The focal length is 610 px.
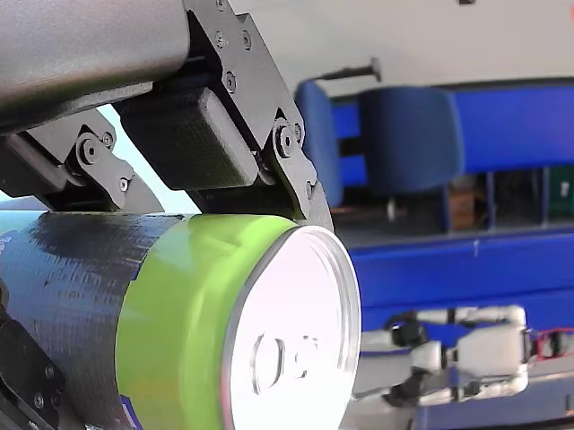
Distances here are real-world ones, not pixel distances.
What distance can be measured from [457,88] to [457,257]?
962 mm

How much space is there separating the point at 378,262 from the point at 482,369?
1170 mm

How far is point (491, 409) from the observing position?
320.7 centimetres

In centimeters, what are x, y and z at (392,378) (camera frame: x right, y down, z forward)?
(88.6, 80.0, 348.2)

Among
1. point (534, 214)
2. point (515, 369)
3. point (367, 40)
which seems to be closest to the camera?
point (515, 369)

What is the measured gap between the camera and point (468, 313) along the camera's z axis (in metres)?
2.25

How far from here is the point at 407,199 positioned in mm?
3214

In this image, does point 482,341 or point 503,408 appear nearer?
point 482,341

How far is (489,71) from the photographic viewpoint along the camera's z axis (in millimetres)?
2354

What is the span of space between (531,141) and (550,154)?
0.407 feet

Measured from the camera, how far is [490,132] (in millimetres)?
2517

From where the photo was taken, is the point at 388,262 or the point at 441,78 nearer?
the point at 441,78

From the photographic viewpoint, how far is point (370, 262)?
3.19 m

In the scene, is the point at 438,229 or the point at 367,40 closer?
the point at 367,40

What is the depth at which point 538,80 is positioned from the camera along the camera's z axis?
2317 mm

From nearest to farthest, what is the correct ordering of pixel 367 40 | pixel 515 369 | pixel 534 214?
1. pixel 515 369
2. pixel 367 40
3. pixel 534 214

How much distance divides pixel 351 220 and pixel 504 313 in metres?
1.28

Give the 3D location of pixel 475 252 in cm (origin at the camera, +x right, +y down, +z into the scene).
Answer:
(115.7, 3.4, 284.6)

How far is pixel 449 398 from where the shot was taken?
2.11 meters

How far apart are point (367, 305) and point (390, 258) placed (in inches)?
23.98

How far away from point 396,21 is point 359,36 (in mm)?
182

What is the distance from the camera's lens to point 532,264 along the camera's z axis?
2899 millimetres

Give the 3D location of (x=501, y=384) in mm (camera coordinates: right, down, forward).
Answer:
(978, 531, 2054)
